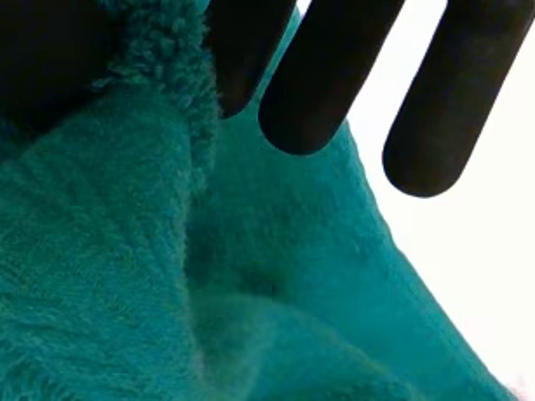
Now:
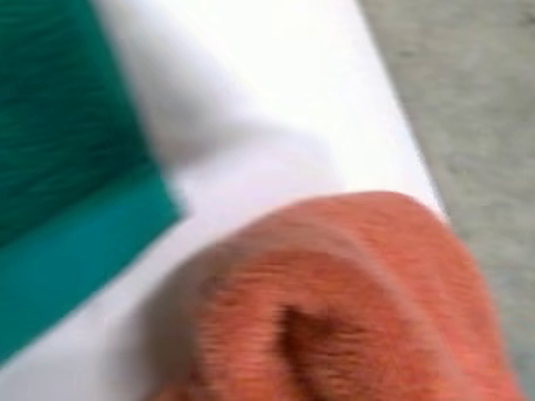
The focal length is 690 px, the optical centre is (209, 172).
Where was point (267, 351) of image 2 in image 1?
out of view
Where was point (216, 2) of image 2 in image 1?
out of view
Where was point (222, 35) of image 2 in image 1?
out of view
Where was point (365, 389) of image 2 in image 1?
out of view
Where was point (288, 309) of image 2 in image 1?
out of view
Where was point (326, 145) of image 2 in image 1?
out of view
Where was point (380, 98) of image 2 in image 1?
out of view
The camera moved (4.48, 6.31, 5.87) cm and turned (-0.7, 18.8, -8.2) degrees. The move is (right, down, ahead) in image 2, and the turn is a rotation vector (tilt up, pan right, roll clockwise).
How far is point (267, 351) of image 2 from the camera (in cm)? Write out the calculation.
Match in image 1: out of view, so can't triangulate
Depth ≈ 13.9 cm
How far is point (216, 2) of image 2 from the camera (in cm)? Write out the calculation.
Match in image 1: out of view, so can't triangulate
Depth ≈ 29.9 cm
